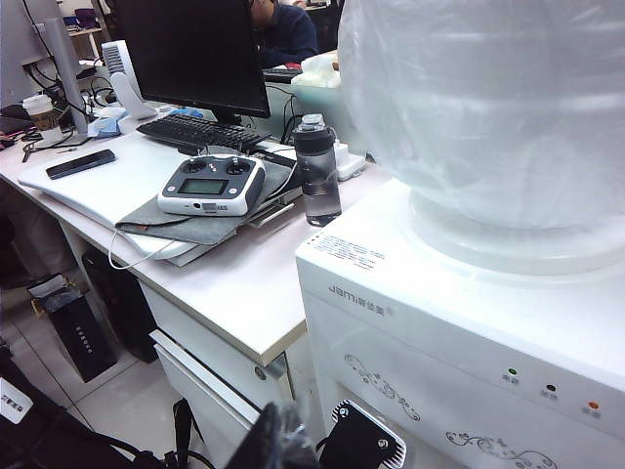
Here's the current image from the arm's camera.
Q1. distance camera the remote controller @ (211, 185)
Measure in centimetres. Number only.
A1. 79.8

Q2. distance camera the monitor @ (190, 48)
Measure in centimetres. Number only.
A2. 107.5

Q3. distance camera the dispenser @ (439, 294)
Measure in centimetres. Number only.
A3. 33.1

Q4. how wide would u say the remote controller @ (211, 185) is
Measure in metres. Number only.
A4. 0.177

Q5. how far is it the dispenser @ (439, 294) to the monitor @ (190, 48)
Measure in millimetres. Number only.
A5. 975

